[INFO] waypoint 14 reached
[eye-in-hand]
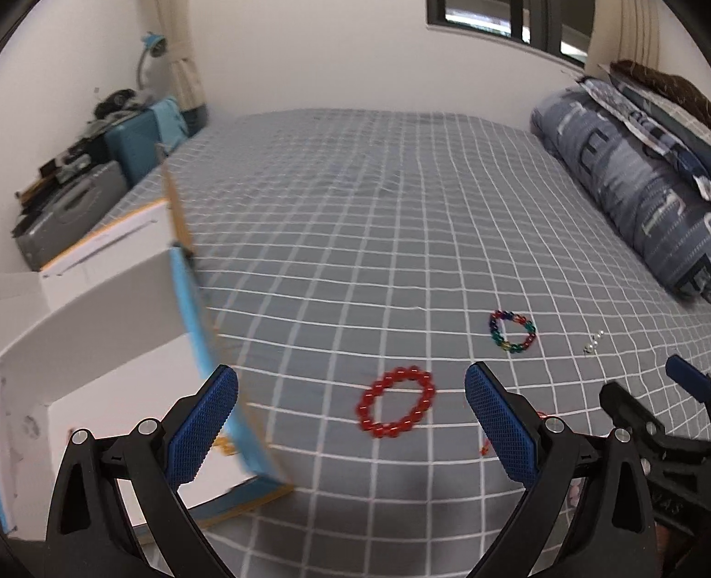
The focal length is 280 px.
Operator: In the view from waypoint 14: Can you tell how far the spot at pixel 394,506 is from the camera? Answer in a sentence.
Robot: Seen from the camera, the spot at pixel 394,506 lies at a depth of 18 cm.
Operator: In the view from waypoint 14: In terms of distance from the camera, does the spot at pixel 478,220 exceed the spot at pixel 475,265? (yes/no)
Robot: Yes.
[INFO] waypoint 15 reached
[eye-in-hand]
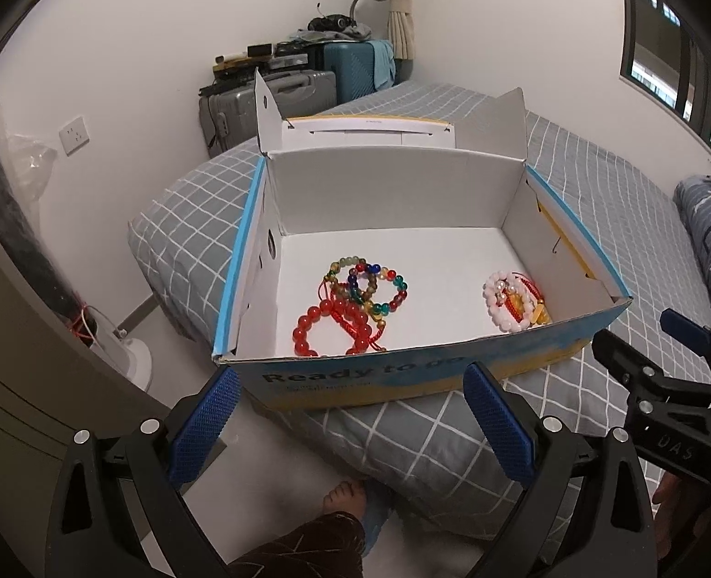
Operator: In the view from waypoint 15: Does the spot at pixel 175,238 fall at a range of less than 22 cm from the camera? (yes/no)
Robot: No.
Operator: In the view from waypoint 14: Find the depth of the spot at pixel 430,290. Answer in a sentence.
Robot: From the look of it, the spot at pixel 430,290 is 36 cm from the camera.
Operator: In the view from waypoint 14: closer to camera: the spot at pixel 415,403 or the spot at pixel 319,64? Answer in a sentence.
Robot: The spot at pixel 415,403 and the spot at pixel 319,64 differ in depth, and the closer of them is the spot at pixel 415,403.
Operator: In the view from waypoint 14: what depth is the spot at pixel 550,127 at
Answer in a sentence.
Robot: The spot at pixel 550,127 has a depth from the camera of 72 cm.
